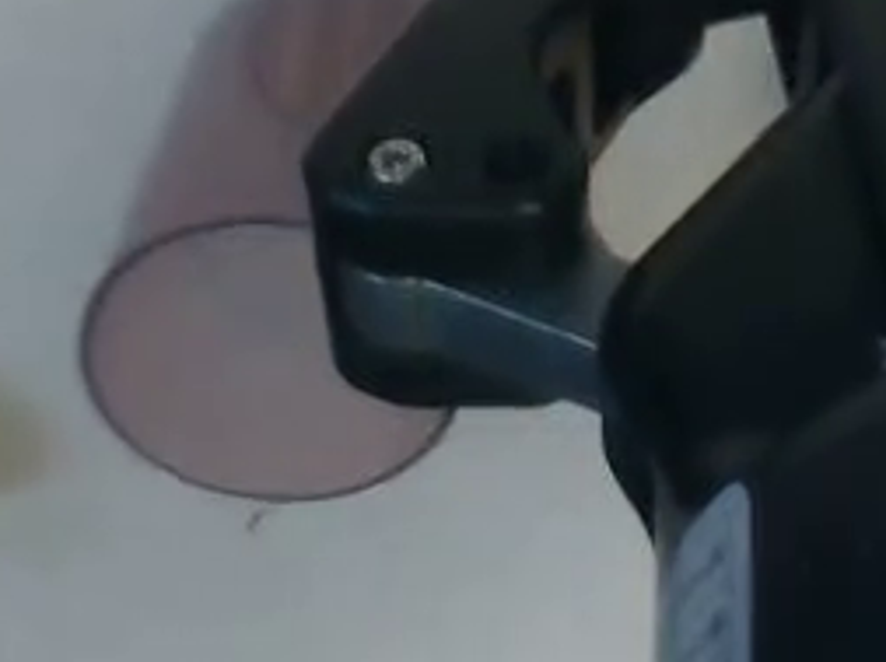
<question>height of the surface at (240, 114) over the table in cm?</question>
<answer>5.8 cm.</answer>
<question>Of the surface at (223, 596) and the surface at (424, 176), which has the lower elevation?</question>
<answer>The surface at (223, 596).</answer>
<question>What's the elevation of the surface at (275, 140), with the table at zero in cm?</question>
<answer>7.1 cm.</answer>
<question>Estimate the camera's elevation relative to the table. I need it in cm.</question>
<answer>38.5 cm.</answer>
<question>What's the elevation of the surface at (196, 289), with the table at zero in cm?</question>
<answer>9.7 cm.</answer>
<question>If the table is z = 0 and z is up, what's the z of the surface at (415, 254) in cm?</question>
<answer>26.7 cm.</answer>
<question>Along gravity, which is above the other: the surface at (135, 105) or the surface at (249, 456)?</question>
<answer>The surface at (249, 456).</answer>
